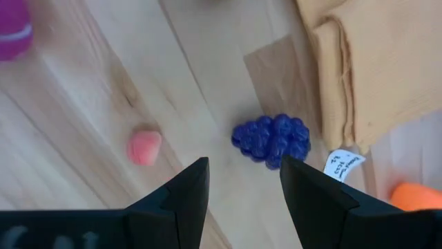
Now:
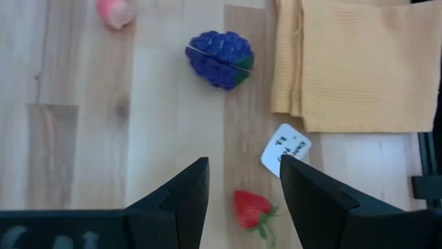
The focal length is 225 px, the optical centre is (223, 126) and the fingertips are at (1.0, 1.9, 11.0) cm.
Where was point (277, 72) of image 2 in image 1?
[327, 115]
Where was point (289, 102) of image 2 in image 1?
[342, 136]
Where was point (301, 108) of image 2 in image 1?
[355, 139]
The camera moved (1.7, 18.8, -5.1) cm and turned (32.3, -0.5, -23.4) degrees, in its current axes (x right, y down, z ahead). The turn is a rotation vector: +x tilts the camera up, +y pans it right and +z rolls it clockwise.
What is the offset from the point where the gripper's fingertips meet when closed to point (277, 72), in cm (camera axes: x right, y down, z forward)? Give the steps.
In image 1: (327, 115)
Lens distortion: small
With the camera's turn undone = (327, 115) rotated by (-32.3, 0.5, 23.4) degrees = (317, 307)
Disparity in y = 307 − 72 = 235 px
Pixels from centre = 307 − 126 = 181 px
Depth = (focal length × move down − pixels from centre × move ahead) / disparity = (225 × 18.8 − 181 × (-5.1)) / 235 = (4230 − (-923.1)) / 235 = 5153.1 / 235 = 21.9 cm
Right of the camera ≈ 5.4 cm
Down from the camera ≈ -5.3 cm
From the fingertips = (right, down, depth) − fingertips = (5.4, -5.3, 21.9) − (1.0, 1.9, 11.0) = (4.4, -7.2, 10.9) cm
If I closed now, would that point be between the fingertips? no
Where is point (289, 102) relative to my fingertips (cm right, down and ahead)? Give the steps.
In image 1: (342, 136)
Lens distortion: small
With the camera's turn undone = (342, 136) rotated by (-32.3, 0.5, 23.4) degrees = (331, 348)
Disparity in y = 348 − 102 = 246 px
Pixels from centre = 348 − 126 = 222 px
Depth = (focal length × move down − pixels from centre × move ahead) / disparity = (225 × 18.8 − 222 × (-5.1)) / 246 = (4230 − (-1132.2)) / 246 = 5362.2 / 246 = 21.8 cm
Right of the camera = (x − centre x) × depth / focal length = (289 − 223) × 21.8 / 225 = 6.4 cm
Down from the camera = (y − centre y) × depth / focal length = (102 − 126) × 21.8 / 225 = -2.3 cm
From the fingertips = (right, down, depth) − fingertips = (6.4, -2.3, 21.8) − (1.0, 1.9, 11.0) = (5.4, -4.2, 10.8) cm
If I closed now, would that point be between the fingertips? no
